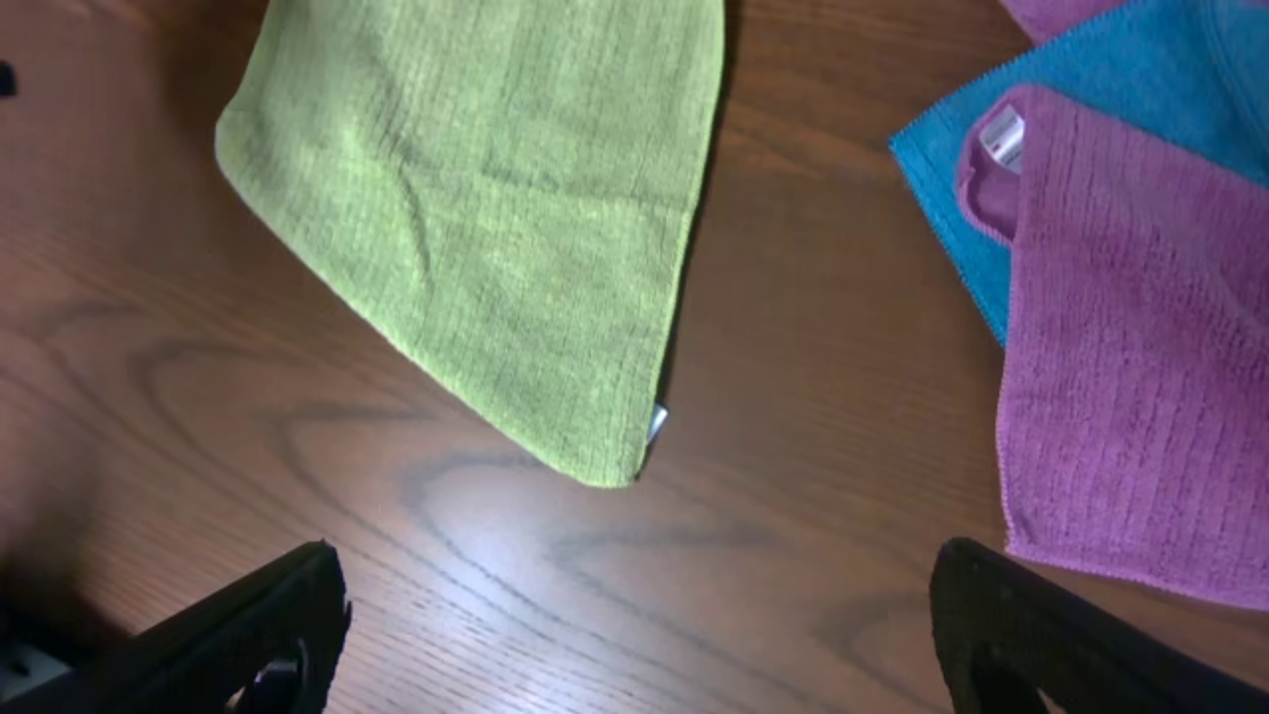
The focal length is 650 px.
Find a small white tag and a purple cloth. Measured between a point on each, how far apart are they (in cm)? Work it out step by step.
Small white tag: at (1002, 131), depth ~ 29.0 cm
Purple cloth: at (1131, 225), depth ~ 25.0 cm
Difference in the image plane ~ 5.7 cm
Depth difference = 29.0 - 25.0 = 4.0 cm
Straight-line distance = sqrt(difference in the image plane**2 + depth difference**2) = sqrt(5.7**2 + 4.0**2) = 7.0 cm
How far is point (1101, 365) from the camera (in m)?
0.27
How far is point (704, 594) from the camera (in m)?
0.32
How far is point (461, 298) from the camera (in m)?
0.36
